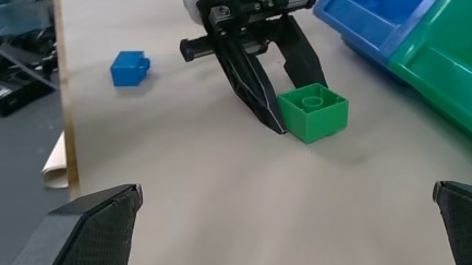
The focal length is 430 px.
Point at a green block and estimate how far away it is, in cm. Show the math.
Position in the image: (313, 112)
Edges: (284, 122), (346, 101)
Apparent size = √((346 - 284)² + (122 - 101)²) = 65 px
True size ≈ 4.0 cm
Depth = focal length · true size / apparent size = 430 · 4.0 / 65 = 26.5 cm
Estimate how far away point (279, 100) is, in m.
0.27
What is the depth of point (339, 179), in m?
0.24
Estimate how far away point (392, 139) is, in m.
0.26
